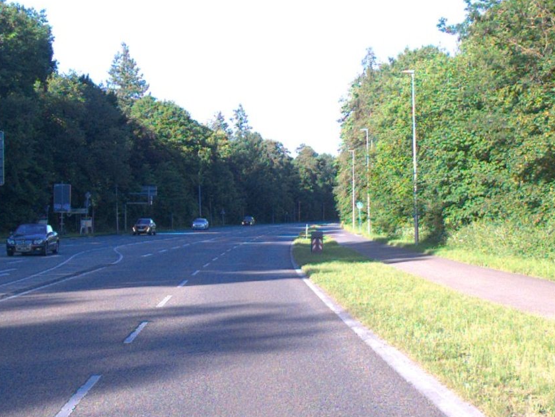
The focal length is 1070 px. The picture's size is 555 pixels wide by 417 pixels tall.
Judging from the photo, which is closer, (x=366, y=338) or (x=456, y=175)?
(x=366, y=338)

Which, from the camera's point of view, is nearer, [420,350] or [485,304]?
[420,350]

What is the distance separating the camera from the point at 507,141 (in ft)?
136

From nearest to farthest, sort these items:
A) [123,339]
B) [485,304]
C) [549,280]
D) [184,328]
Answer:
1. [123,339]
2. [184,328]
3. [485,304]
4. [549,280]

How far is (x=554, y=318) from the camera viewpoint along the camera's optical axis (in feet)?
55.1

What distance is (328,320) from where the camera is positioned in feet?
58.1

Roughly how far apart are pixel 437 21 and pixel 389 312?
64.1 feet

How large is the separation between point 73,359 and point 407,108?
44444 mm

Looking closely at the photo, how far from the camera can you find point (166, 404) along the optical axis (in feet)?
30.6

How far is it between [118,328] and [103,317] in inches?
64.5

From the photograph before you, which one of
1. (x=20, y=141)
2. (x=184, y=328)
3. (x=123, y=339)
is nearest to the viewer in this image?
(x=123, y=339)

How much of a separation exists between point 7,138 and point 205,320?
195ft

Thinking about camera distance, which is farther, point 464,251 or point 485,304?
point 464,251

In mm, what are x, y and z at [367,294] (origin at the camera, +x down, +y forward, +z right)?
(1741, 22579, 1900)

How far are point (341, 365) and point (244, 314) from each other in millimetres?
6398

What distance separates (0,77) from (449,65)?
3528 centimetres

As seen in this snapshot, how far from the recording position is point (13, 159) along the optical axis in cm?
7843

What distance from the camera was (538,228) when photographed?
3378cm

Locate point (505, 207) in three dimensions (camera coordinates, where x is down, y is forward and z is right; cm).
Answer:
(-2, 4113, 870)

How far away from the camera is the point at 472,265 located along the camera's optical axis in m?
34.8

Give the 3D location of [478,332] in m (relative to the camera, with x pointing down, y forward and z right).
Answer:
(1.64, 14.87, 2.79)

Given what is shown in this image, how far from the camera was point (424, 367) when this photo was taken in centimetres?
1178

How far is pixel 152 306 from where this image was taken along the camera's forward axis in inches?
778
